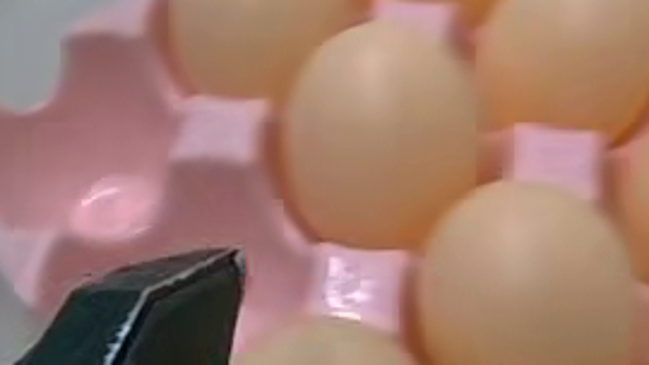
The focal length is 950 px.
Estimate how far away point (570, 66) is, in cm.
19.2
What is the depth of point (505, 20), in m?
0.19
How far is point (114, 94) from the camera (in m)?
0.20
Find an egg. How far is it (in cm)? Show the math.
Position in the image: (527, 291)
Opposite edges: (417, 314), (638, 314)
Span in pixels = 638 − 417 = 221 px
Actual span ≈ 3.8 cm
Distance from the camera = focal length × actual span / span in pixels = 950 × 3.8 / 221 = 16.3 cm
